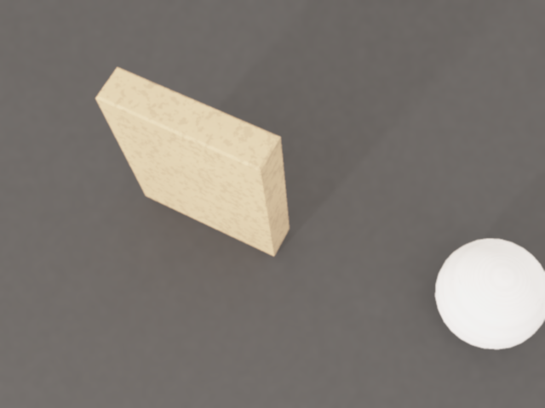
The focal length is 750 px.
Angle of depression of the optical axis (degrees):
66°
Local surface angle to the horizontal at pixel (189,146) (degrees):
90°
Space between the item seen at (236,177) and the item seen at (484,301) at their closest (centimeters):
6.2 cm
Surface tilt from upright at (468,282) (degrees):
54°
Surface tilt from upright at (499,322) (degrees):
41°
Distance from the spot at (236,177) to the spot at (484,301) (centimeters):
9.4 cm
